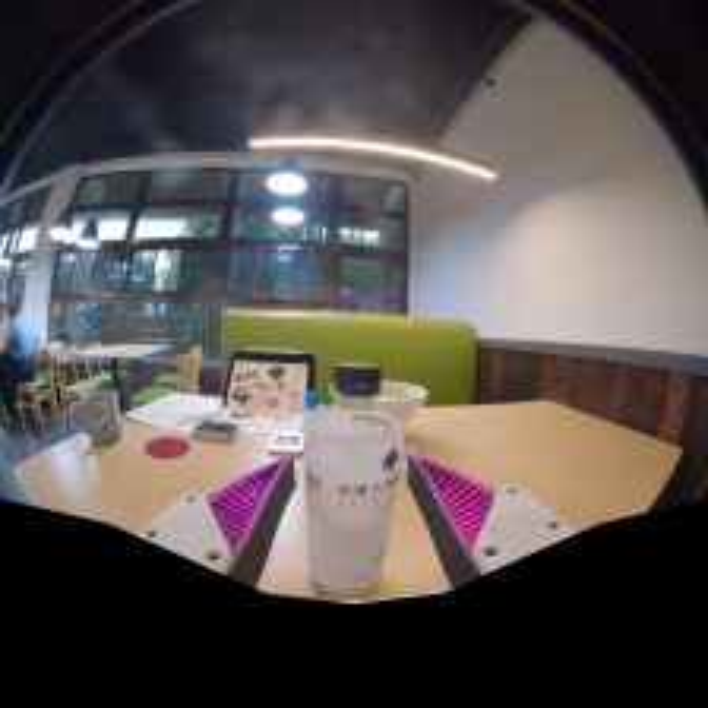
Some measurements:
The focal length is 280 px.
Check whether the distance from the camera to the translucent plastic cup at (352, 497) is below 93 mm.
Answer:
nope
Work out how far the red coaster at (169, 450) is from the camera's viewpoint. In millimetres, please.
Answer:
369
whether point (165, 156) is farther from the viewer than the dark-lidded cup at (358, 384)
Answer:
yep
